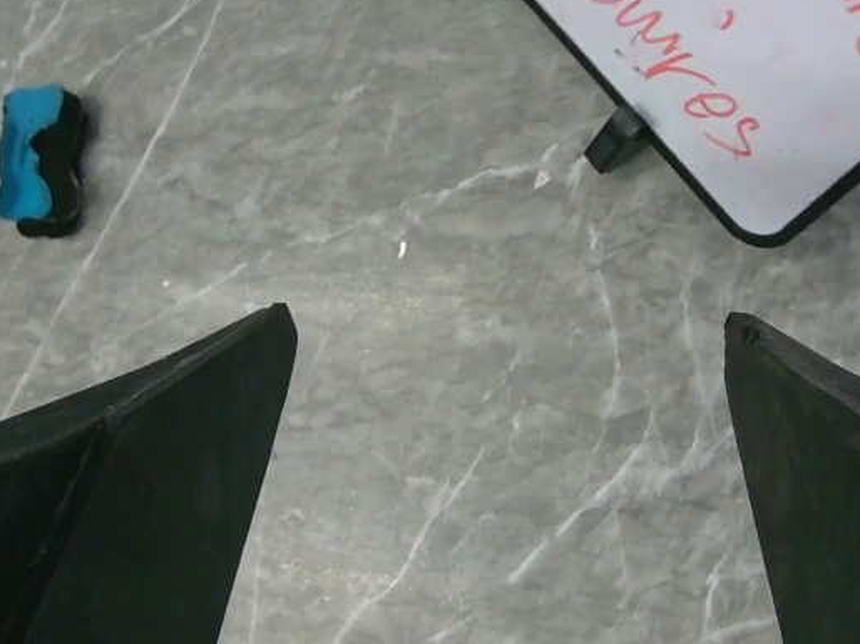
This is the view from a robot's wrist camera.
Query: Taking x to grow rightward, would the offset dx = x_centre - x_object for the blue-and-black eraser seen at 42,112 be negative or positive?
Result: positive
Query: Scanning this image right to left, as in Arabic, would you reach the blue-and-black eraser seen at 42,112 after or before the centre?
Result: after
